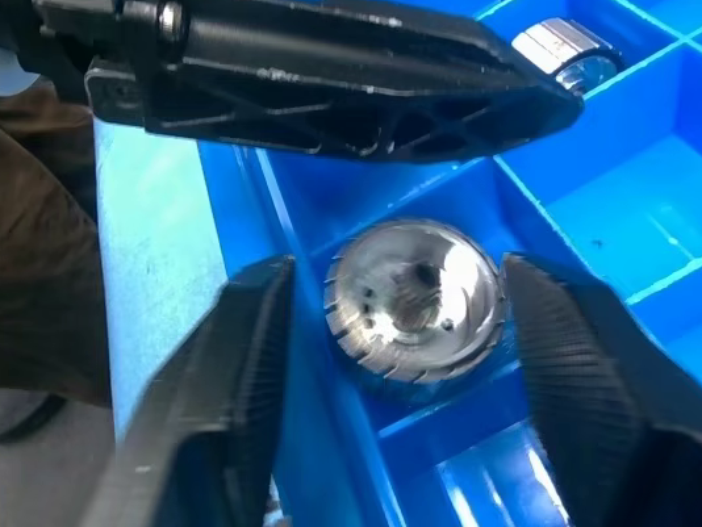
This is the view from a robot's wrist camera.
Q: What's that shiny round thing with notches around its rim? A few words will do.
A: A round, silver metal part
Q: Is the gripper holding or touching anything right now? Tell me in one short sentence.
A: The gripper doesn't appear to be holding anything; its fingers are open.
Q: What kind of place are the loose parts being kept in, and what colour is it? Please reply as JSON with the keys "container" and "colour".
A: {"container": "tray divided into compartments", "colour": "blue"}
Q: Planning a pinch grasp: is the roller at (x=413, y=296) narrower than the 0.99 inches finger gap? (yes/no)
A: no
